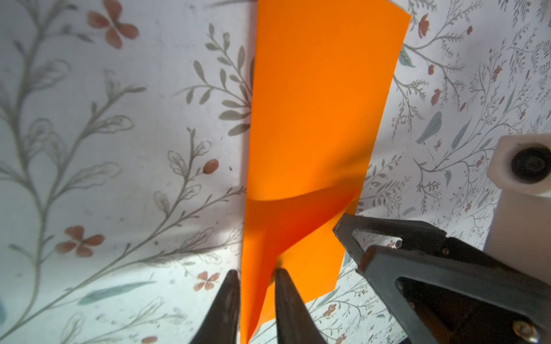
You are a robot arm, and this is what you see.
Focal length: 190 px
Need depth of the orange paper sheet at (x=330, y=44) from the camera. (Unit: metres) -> 0.095 metres
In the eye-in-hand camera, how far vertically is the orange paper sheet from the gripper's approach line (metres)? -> 0.097 metres up
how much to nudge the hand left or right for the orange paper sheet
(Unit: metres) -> 0.036 metres right
